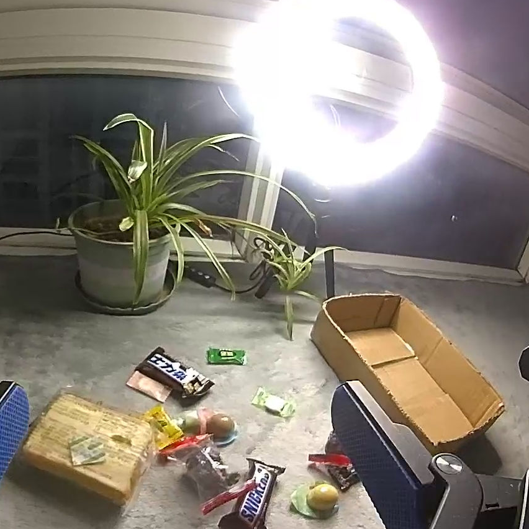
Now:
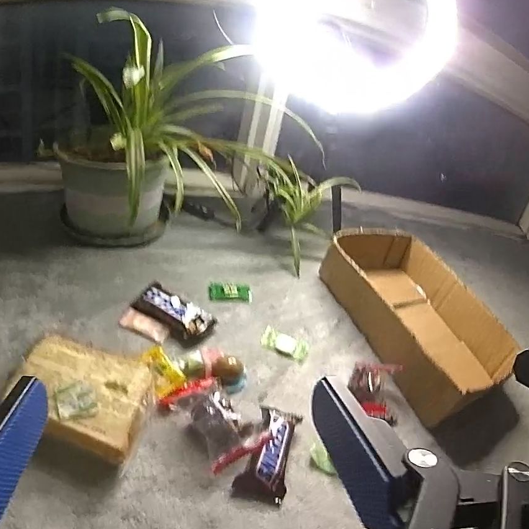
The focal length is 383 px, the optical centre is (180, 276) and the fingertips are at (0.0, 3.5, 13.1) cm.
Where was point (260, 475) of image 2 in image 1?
[243, 516]
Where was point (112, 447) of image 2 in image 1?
[116, 490]
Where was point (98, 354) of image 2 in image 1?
[107, 411]
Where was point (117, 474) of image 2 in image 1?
[120, 513]
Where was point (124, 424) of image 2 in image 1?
[127, 471]
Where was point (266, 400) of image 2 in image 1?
[254, 453]
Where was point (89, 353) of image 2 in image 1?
[99, 410]
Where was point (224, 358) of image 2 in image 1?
[218, 416]
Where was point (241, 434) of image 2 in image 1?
[228, 482]
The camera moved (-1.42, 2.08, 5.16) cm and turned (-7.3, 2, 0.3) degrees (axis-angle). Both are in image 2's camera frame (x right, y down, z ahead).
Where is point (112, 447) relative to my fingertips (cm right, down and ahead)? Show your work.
In image 1: (116, 490)
Lens distortion: too large to triangulate
Depth by eye ≈ 24.5 cm
Right of the camera ≈ -4.8 cm
Down from the camera ≈ 12.0 cm
Offset = (right, down, depth) - fingertips = (-4.8, 12.0, 24.5) - (0.0, 3.5, 13.1) = (-4.8, 8.5, 11.4) cm
Would closing now pinch that exact spot? no
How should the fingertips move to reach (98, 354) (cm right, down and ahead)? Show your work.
In image 1: (107, 411)
Lens distortion: small
Without the rotation = (107, 411) rotated by (7.3, -2, -0.3) degrees = (96, 359)
Parallax in y = 359 - 354 = 5 px, too small to triangulate
Depth by eye ≈ 30.7 cm
Right of the camera ≈ -6.8 cm
Down from the camera ≈ 6.4 cm
Offset = (right, down, depth) - fingertips = (-6.8, 6.4, 30.7) - (0.0, 3.5, 13.1) = (-6.8, 2.9, 17.6) cm
Would closing now pinch that exact spot? no
